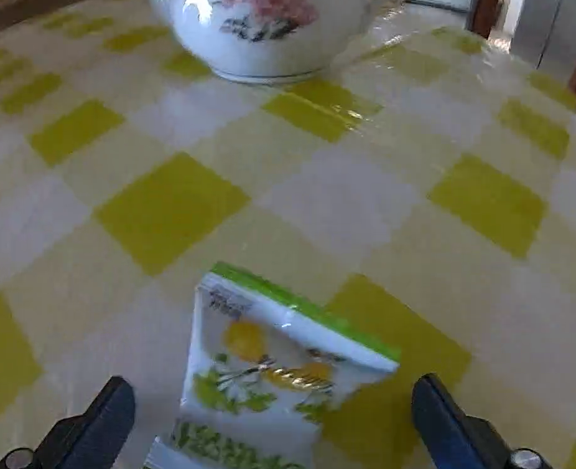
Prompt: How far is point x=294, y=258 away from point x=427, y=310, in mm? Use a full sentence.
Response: The distance separating point x=294, y=258 and point x=427, y=310 is roughly 53 mm.

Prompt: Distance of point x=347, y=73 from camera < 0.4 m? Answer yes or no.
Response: yes

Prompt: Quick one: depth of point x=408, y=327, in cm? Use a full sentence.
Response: Point x=408, y=327 sits 12.5 cm from the camera.

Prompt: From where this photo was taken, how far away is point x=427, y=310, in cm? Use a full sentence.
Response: The distance from the camera to point x=427, y=310 is 13.0 cm.

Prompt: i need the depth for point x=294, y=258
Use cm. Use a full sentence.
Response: Looking through the camera, point x=294, y=258 is about 14.4 cm away.

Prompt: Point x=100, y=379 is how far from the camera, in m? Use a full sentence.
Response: In camera coordinates, point x=100, y=379 has a depth of 0.110 m.

